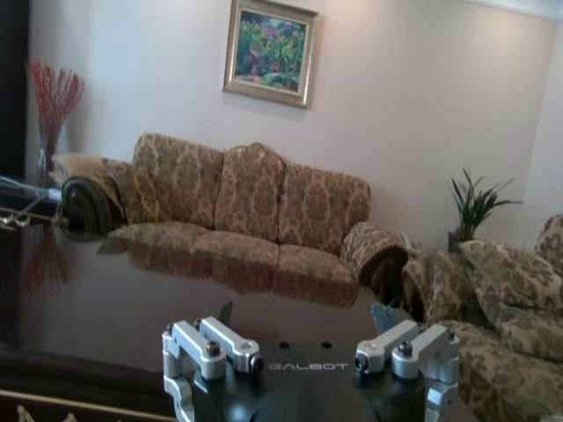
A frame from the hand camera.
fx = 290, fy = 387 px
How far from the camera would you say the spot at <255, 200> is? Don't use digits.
Two hundred forty-five centimetres.
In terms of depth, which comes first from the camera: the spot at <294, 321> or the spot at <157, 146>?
The spot at <294, 321>.
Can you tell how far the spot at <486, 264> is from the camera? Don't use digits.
One hundred forty-nine centimetres.
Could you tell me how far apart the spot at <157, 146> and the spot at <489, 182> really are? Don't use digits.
Three hundred eleven centimetres.
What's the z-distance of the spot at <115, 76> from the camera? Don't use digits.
Two hundred sixty-nine centimetres.
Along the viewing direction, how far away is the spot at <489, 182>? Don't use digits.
Two hundred seventy-six centimetres.
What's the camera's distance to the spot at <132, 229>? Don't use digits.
One hundred eighty-nine centimetres.
